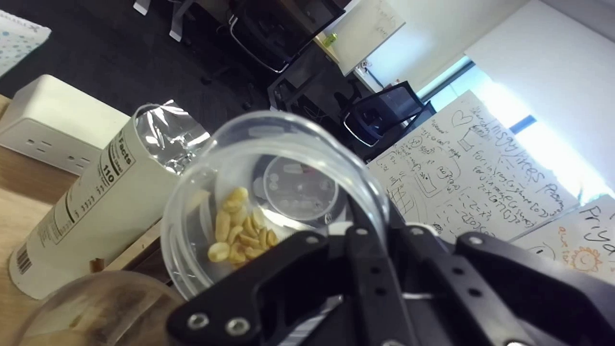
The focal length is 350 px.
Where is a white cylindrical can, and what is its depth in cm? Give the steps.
Location: (109, 207)
Edge pixels: (78, 179), (140, 234)
Span in the image = sqrt((140 - 78)**2 + (234 - 179)**2) = 83 px
Actual span ~ 5.9 cm
Distance from the camera = focal length * actual span / span in the image = 350 * 5.9 / 83 = 24.9 cm
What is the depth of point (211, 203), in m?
0.166
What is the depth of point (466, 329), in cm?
8.0
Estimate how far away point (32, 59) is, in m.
1.609
